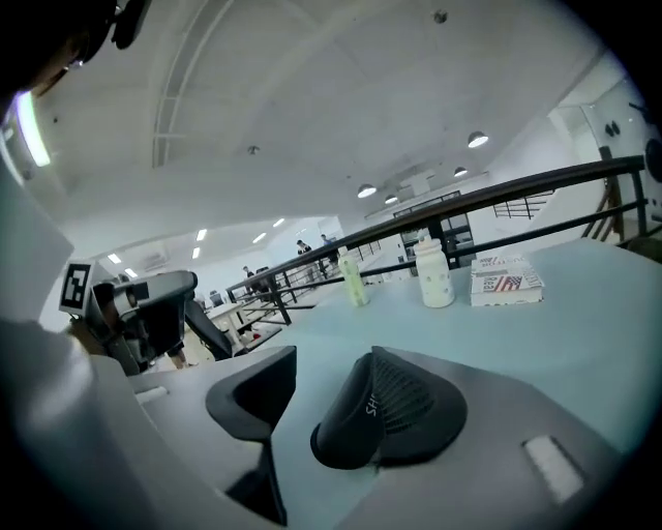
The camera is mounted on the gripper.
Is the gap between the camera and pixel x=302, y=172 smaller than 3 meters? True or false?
false
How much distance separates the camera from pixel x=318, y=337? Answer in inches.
17 inches
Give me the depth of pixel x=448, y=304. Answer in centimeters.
33 centimeters
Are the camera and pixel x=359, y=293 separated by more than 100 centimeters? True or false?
false
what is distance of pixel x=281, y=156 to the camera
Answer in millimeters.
3210 millimeters
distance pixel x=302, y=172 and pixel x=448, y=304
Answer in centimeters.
482 centimeters
